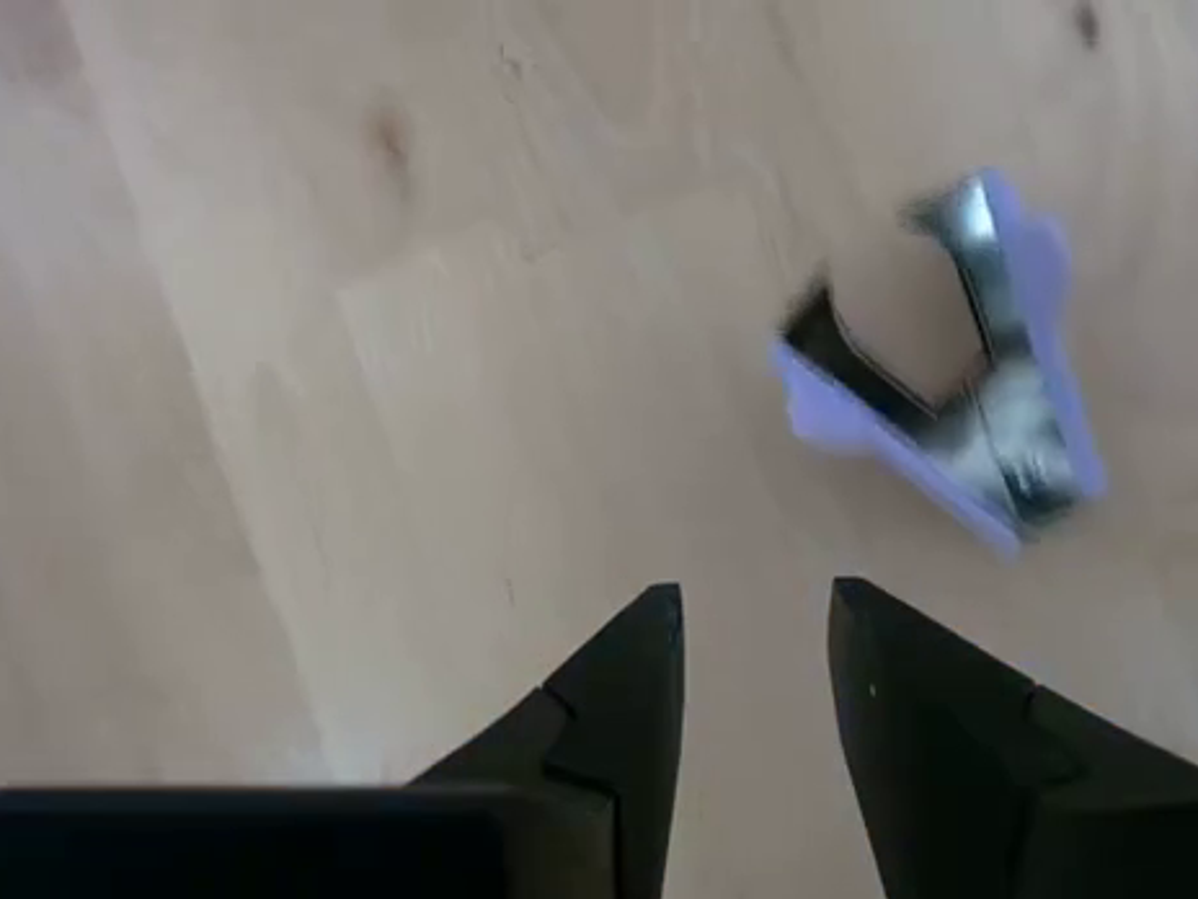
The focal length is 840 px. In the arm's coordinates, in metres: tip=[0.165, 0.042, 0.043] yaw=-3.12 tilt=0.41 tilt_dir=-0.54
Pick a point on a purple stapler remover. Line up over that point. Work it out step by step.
Purple stapler remover: at (992, 450)
Where the gripper would land: (821, 532)
Gap right in the picture ≈ 0.029 m
Gap up in the picture ≈ 0.017 m
Picture right, in the arm's axes = (cos(yaw), sin(yaw)) = (cos(-3.12), sin(-3.12)) = (-1.000, -0.022)
Picture up, in the arm's axes = (-sin(yaw), cos(yaw)) = (0.022, -1.000)
Move = gap right · picture right + gap up · picture up = 0.029 · (-1.000, -0.022) + 0.017 · (0.022, -1.000) = (-0.029, -0.018) m
New position = tip + move = (0.165, 0.042) + (-0.029, -0.018) = (0.136, 0.024) m
Distance to move = √((-0.029)² + (-0.018)²) = 0.034 m
Lined up already (within 0.02 m)? 0.034 ≥ 0.02, so no
